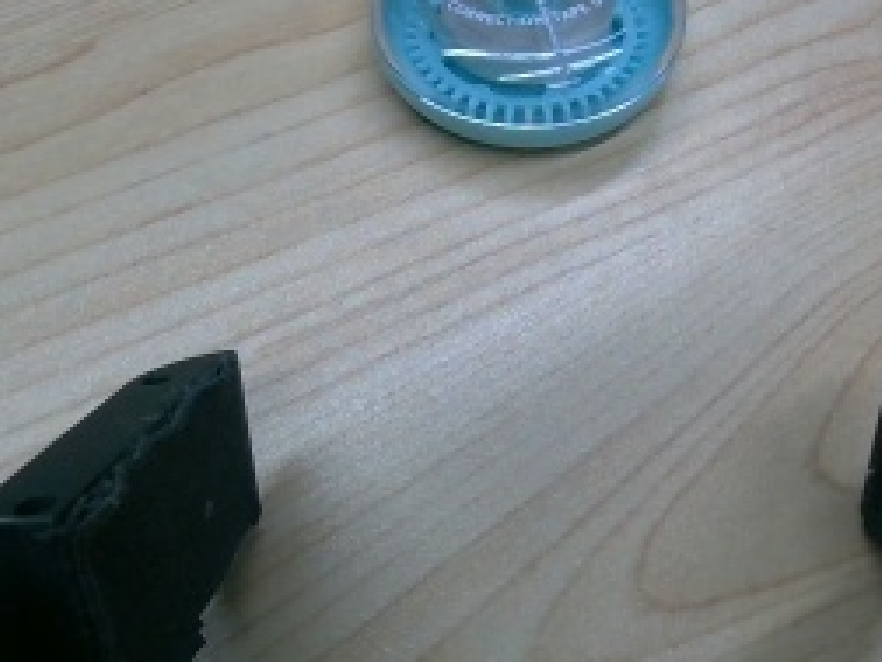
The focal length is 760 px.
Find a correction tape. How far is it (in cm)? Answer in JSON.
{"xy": [530, 71], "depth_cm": 12.2}
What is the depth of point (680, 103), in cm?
13.2
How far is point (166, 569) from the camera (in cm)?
7.2
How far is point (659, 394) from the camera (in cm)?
11.0
